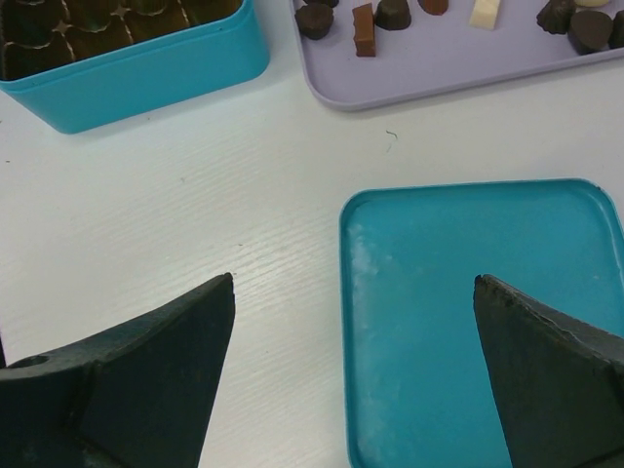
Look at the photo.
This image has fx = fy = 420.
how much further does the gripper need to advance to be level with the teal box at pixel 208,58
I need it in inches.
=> 8.1 in
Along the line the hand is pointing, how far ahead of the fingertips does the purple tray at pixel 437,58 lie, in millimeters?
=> 235 mm
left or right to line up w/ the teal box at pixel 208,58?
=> left
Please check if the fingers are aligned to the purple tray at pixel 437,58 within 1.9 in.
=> nope
